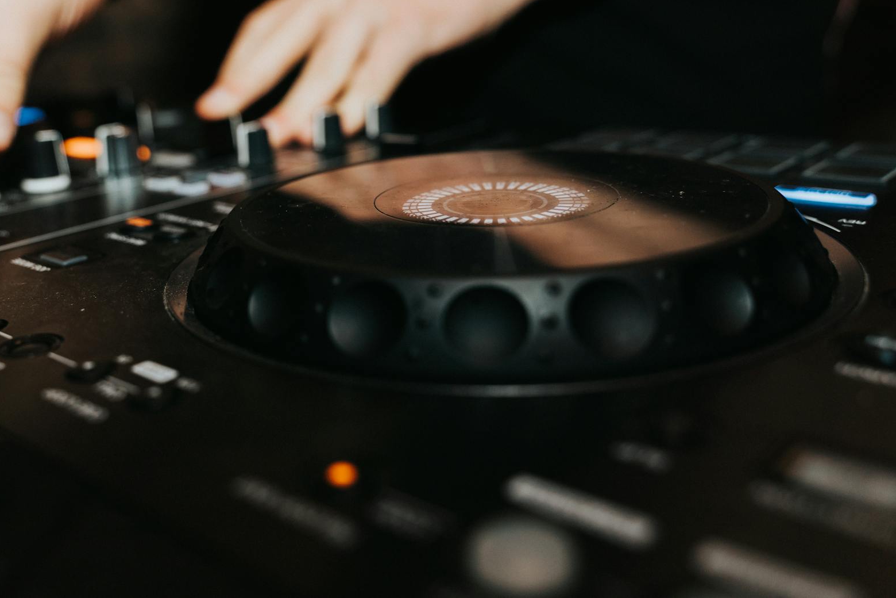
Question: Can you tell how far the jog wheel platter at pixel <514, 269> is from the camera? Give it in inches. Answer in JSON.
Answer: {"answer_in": 11.1}

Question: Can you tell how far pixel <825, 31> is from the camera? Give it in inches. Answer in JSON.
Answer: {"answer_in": 25.5}

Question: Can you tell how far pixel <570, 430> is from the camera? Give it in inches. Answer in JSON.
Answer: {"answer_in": 10.3}

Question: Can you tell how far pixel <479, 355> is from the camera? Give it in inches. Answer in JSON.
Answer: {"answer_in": 11.0}

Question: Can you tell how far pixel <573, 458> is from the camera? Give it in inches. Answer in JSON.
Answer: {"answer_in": 10.1}

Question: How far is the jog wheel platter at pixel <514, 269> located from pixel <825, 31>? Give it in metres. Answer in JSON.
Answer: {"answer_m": 0.427}

